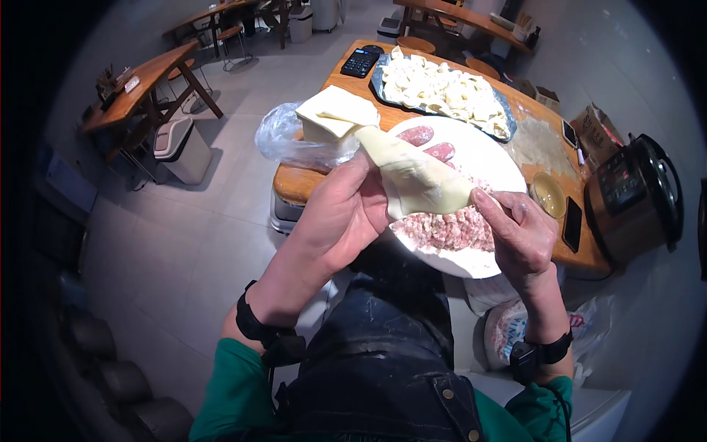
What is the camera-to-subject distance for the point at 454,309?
1076mm

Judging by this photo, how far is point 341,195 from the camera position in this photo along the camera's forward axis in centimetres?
15.5

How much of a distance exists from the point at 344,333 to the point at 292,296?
9.00 inches

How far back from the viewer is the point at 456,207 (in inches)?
6.72

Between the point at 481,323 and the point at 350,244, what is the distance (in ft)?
3.703

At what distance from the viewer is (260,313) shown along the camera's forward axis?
0.676ft

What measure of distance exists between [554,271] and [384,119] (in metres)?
0.438

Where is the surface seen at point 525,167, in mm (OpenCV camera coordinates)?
(406, -167, 488)

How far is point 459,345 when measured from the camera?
1032mm

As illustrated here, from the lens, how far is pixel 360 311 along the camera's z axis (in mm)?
459

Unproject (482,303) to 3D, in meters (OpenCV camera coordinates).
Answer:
(0.542, 0.363, 0.987)

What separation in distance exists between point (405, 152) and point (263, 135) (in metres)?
0.391

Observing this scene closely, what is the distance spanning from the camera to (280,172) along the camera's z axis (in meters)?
0.386

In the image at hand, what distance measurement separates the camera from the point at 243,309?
0.216m

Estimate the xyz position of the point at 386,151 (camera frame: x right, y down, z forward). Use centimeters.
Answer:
(1.0, -5.4, 14.9)

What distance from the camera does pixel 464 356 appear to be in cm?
100.0
